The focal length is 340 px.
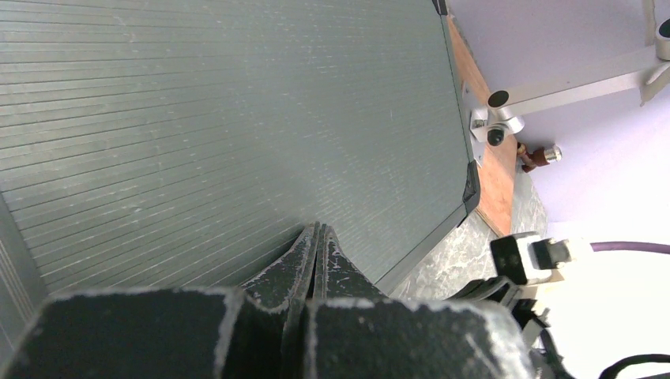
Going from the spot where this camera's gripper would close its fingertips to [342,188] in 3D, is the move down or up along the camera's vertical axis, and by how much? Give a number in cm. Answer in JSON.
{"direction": "up", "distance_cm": 1.9}

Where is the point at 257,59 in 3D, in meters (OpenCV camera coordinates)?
(-0.030, -0.052, 0.135)

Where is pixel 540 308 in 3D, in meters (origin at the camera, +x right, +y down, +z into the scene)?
(0.139, 0.079, 0.227)

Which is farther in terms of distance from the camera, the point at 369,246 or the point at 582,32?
the point at 582,32

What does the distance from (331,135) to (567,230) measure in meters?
0.980

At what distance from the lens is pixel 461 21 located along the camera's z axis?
1.836 ft

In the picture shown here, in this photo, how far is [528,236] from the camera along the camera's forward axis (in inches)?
10.87

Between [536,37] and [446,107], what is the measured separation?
40.8 cm

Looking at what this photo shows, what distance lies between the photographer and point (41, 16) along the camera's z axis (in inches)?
3.44

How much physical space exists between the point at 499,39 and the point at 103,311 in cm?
66.5

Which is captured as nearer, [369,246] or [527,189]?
[369,246]

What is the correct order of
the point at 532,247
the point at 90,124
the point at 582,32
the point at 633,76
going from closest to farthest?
the point at 90,124 < the point at 532,247 < the point at 633,76 < the point at 582,32

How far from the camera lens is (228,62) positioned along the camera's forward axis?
0.409ft

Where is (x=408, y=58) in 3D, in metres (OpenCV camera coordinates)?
(0.050, -0.089, 0.227)

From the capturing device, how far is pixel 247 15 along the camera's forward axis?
5.28 inches

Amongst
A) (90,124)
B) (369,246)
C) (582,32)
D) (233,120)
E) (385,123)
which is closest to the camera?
(90,124)

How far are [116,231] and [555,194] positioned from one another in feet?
3.199

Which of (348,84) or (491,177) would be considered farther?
(491,177)

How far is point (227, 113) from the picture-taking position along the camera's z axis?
12.3cm

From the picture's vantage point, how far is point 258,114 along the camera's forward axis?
0.133 meters

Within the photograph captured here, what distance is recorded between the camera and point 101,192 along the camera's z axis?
3.62 inches

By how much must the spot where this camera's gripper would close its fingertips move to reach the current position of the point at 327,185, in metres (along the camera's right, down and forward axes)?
(0.003, -0.020, 0.009)

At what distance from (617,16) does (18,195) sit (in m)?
0.673

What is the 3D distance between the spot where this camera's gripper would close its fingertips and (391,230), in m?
0.060

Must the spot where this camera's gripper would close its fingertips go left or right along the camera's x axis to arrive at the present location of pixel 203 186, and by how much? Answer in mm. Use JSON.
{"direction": "left", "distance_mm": 38}

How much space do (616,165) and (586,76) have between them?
437 mm

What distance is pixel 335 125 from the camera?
16.6cm
